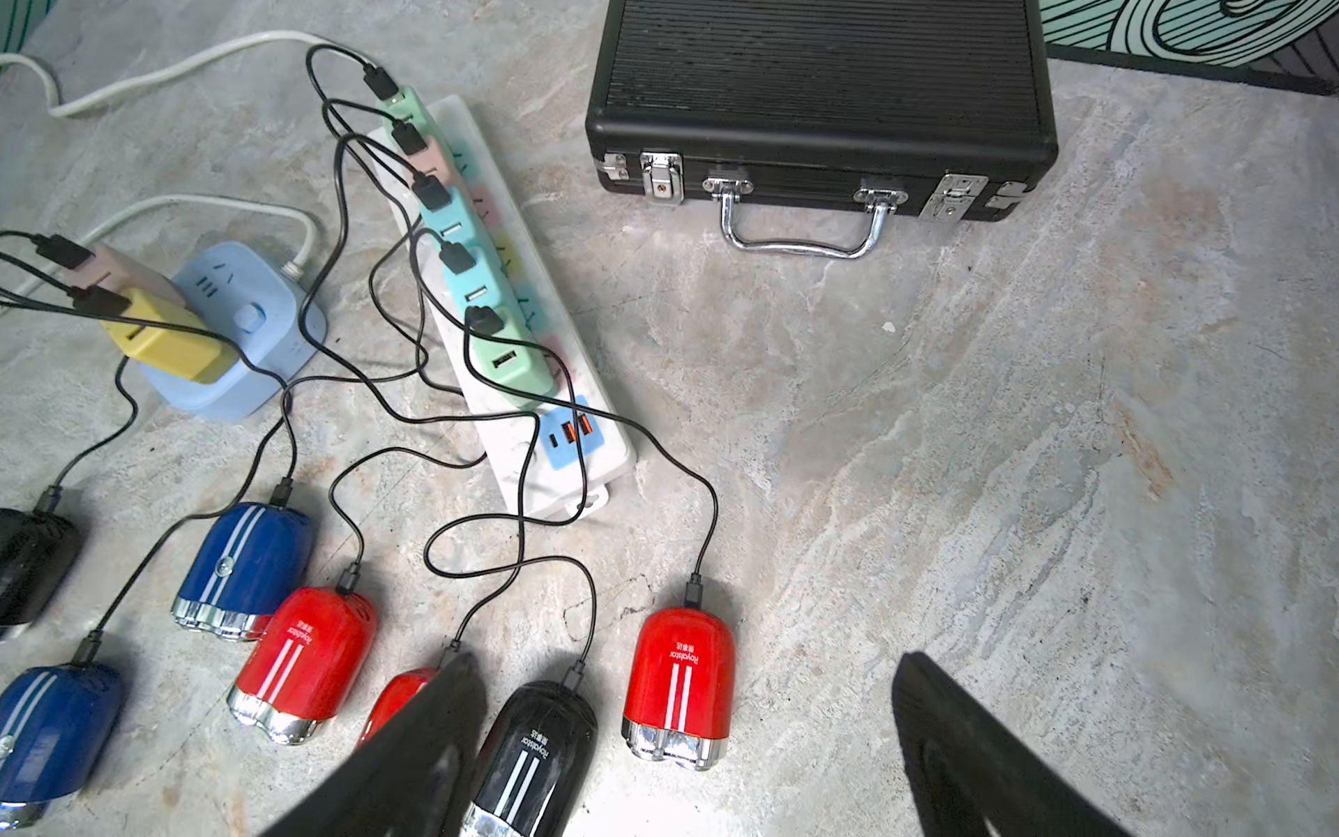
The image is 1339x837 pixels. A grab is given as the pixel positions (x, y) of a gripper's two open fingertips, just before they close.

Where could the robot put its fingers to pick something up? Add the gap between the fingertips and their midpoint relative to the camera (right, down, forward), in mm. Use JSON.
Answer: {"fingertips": [[209, 640], [317, 507]], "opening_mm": 88, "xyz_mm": [-257, 91, 290]}

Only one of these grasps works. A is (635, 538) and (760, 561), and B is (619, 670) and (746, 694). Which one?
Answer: B

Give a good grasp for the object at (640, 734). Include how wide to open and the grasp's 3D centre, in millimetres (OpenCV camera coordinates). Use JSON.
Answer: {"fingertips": [[620, 634], [752, 657]], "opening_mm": 78, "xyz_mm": [3, 126, 273]}

